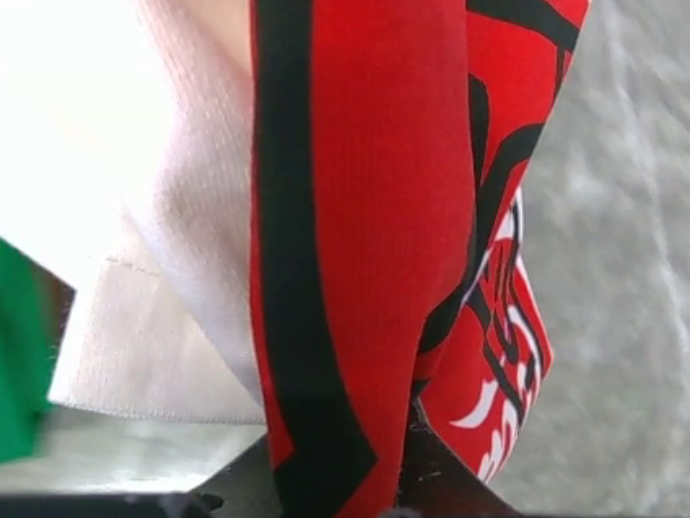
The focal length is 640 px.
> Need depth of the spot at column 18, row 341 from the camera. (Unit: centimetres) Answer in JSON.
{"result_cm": 26.7}
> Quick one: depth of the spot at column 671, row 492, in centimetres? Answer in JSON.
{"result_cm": 37.7}
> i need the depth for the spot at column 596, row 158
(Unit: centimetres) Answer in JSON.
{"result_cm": 36.9}
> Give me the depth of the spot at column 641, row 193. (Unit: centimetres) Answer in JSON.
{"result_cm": 37.3}
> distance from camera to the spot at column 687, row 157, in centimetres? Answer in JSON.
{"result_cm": 37.7}
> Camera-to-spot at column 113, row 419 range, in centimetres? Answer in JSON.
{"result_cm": 33.5}
